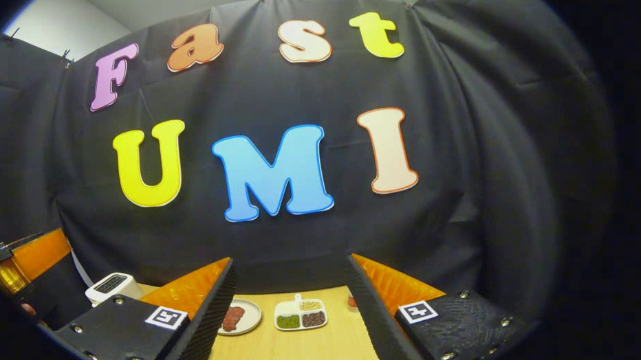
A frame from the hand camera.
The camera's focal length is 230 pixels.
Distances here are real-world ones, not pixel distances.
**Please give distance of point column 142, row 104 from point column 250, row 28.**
roughly 50.5 centimetres

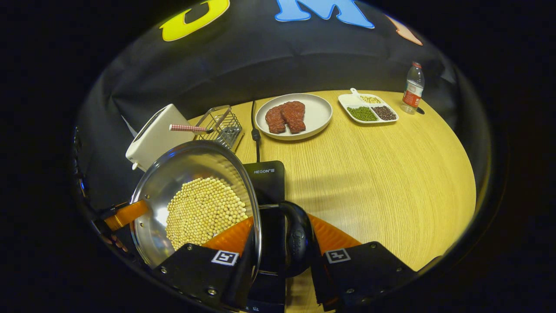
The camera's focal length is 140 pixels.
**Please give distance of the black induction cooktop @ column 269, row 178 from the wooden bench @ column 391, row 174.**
roughly 23.6 centimetres

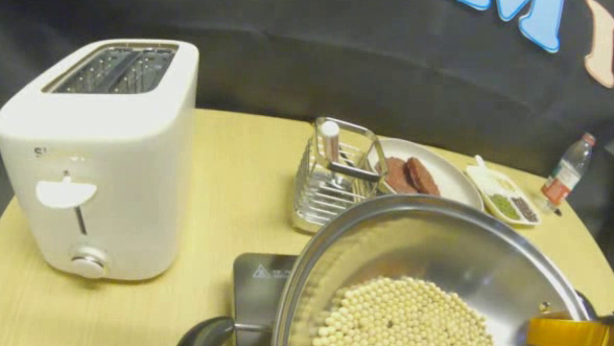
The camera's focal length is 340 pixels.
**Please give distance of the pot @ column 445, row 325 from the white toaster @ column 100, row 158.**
roughly 28.4 centimetres

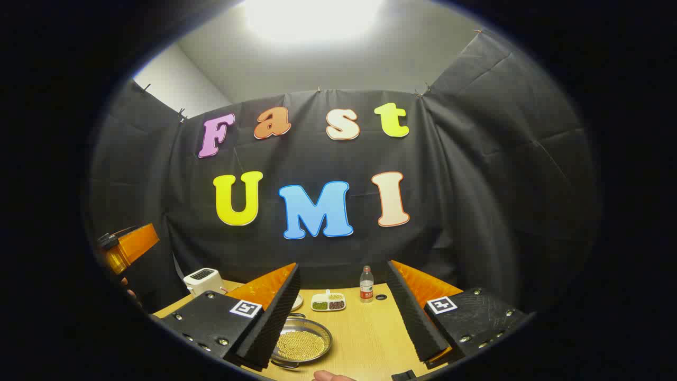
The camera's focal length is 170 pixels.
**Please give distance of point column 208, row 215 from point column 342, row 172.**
roughly 79.6 centimetres

